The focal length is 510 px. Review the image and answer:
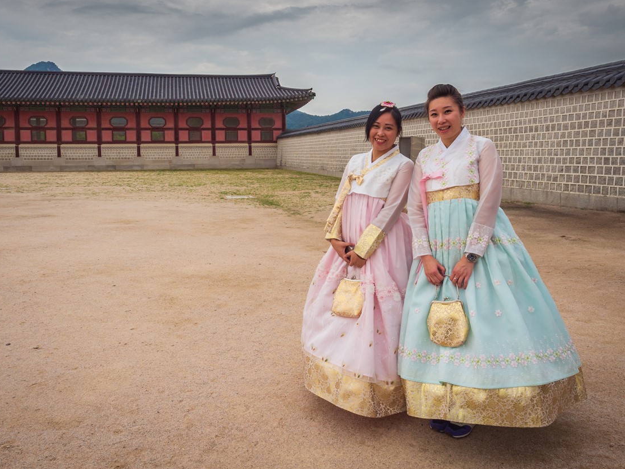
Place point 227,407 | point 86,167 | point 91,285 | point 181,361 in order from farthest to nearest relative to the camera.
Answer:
point 86,167 > point 91,285 > point 181,361 > point 227,407

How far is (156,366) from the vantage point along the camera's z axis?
10.4ft

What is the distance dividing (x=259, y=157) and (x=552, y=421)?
28.3m

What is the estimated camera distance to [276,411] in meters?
2.65

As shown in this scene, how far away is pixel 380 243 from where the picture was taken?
2586mm

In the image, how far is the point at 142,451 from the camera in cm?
227

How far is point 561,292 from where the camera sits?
459cm

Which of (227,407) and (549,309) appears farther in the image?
(227,407)

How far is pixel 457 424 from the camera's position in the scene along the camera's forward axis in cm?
238

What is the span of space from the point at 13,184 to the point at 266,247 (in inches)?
560

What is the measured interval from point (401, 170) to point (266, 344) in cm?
162

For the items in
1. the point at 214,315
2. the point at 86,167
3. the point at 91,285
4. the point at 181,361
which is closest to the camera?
the point at 181,361

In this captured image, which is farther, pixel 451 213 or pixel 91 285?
pixel 91 285

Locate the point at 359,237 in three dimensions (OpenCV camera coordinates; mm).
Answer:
(245, 16, 2655)

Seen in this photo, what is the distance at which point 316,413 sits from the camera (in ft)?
8.64

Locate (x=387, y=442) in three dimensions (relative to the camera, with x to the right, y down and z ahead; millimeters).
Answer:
(343, 952, 2335)

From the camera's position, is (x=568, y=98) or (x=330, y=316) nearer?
(x=330, y=316)

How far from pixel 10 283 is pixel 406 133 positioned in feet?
43.7

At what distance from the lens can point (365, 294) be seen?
2.50 meters

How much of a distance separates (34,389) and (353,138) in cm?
1791

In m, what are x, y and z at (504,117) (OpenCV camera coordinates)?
(4.36, -2.66, 11.55)

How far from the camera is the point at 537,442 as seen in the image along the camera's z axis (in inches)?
91.6

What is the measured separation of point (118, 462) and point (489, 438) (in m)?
1.66
